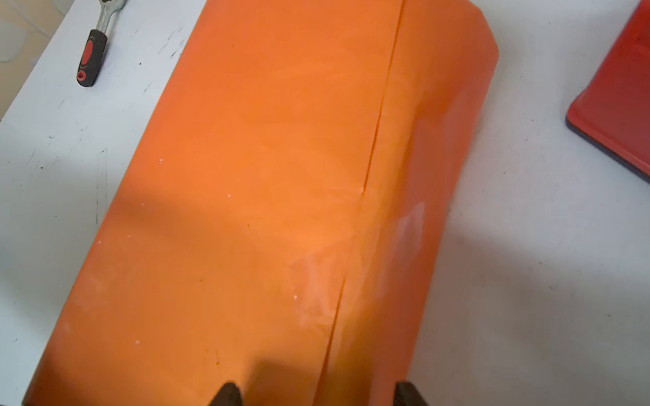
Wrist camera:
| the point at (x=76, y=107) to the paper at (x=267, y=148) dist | 384 mm |
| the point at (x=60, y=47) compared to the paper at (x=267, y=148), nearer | the paper at (x=267, y=148) |
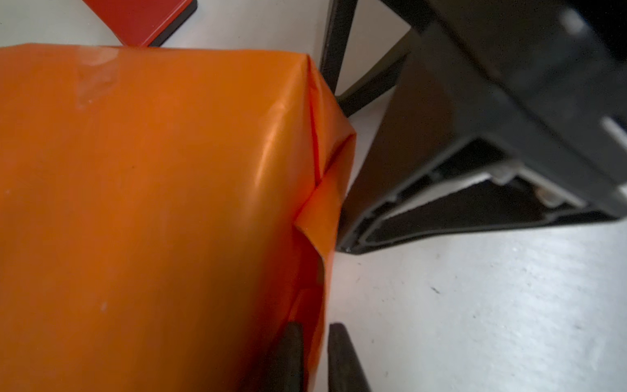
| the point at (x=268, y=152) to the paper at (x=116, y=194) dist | 51 mm |
